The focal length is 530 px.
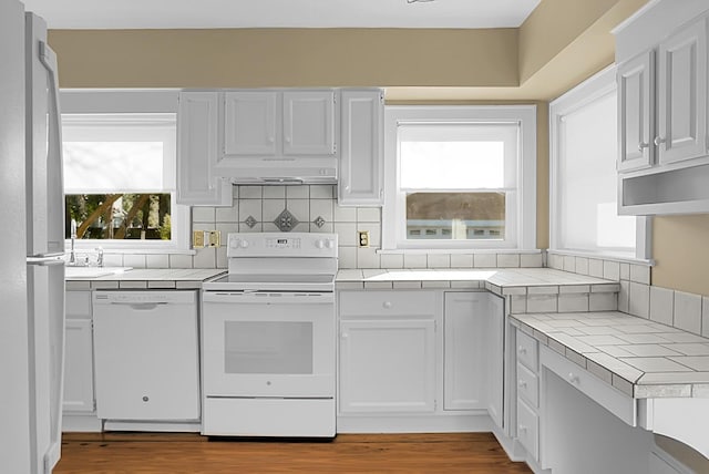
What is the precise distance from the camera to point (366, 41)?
10.9 feet

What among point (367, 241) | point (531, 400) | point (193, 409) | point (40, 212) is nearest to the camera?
point (40, 212)

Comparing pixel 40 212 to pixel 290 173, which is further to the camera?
pixel 290 173

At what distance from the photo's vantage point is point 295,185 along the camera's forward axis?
3.69 metres

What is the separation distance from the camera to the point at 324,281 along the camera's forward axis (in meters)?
3.04

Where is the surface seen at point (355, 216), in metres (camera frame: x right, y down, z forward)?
(0.00, -0.14, 3.70)

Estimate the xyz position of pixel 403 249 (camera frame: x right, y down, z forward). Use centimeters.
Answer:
(35, 9, 374)

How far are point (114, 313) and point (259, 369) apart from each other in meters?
0.90

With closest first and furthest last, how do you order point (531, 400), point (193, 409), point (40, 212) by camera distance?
point (40, 212), point (531, 400), point (193, 409)

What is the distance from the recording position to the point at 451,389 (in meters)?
3.09

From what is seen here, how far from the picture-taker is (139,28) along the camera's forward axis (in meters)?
3.33

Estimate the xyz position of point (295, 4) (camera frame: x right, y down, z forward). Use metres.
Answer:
(-0.34, -1.32, 3.02)

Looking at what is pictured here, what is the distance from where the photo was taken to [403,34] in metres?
3.32

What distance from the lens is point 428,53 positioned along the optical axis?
3.31m

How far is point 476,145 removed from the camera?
376 centimetres

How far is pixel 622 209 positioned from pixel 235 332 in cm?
207

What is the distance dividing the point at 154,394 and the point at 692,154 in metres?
2.87

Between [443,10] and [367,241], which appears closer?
[443,10]

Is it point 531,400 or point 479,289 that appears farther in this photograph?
point 479,289

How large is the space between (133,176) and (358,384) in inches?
84.9

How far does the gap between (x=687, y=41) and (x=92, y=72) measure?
126 inches

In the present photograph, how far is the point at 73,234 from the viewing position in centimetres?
361

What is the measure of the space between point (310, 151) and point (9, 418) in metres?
2.50
